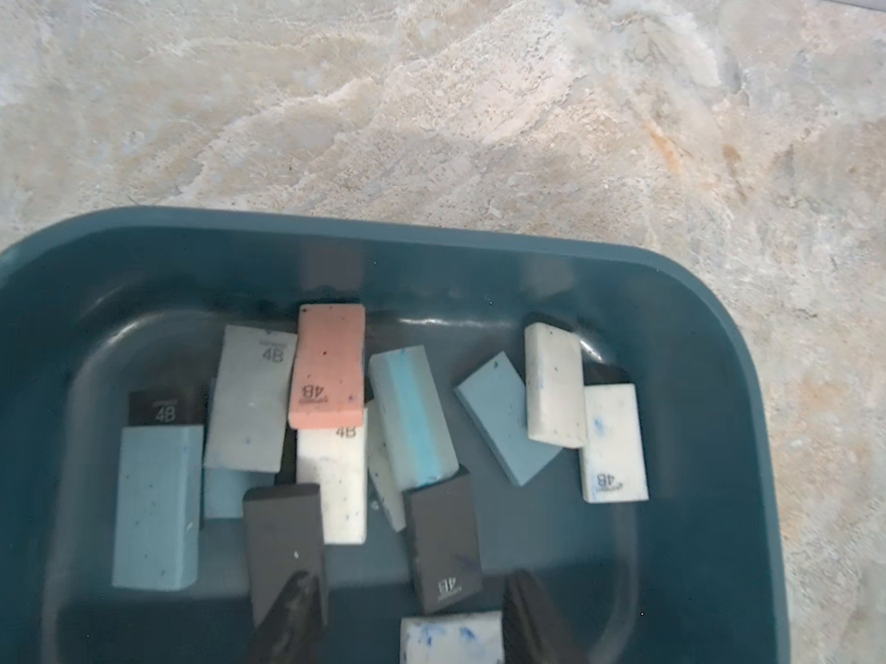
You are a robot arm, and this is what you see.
the white eraser @ (449,659) forward distance from tips along the approach axis: 5 cm
horizontal and vertical fingertip correction for the white eraser @ (449,659): right: 1 cm and down: 11 cm
